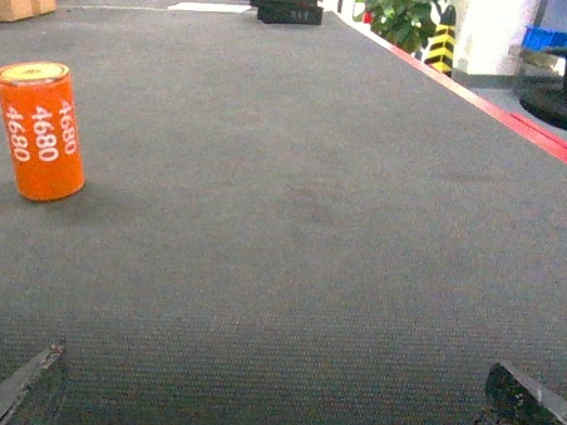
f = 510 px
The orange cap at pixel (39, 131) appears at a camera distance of 31.6 cm.
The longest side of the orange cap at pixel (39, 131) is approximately 9.1 cm.
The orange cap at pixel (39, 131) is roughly 4.4 cm across.
